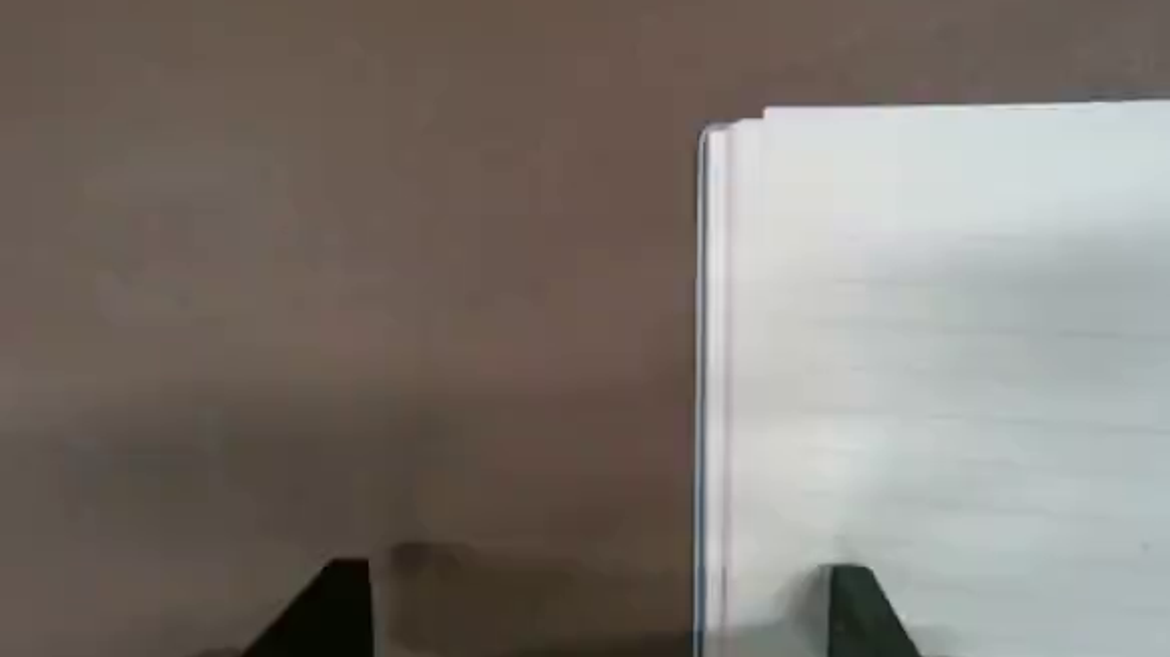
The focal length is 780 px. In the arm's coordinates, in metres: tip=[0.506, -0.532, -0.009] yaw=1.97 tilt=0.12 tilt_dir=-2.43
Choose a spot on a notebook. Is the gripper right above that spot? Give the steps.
Notebook: at (990, 325)
Going straight down, the gripper lands at: (603, 573)
Offset right in the image ≈ 0.072 m
Offset up in the image ≈ 0.049 m
Image right, in the arm's axes = (cos(yaw), sin(yaw)) = (cos(1.97), sin(1.97)) = (-0.389, 0.921)
Image up, in the arm's axes = (-sin(yaw), cos(yaw)) = (-0.921, -0.389)
Move = offset right × image right + offset up × image up = 0.072 × (-0.389, 0.921) + 0.049 × (-0.921, -0.389) = (-0.073, 0.047) m
Target = tip + move = (0.506, -0.532) + (-0.073, 0.047) = (0.433, -0.485) m
Distance to move = √((-0.073)² + 0.047²) = 0.087 m
Lined up (within 0.02 m)? 0.087 ≥ 0.02, so no
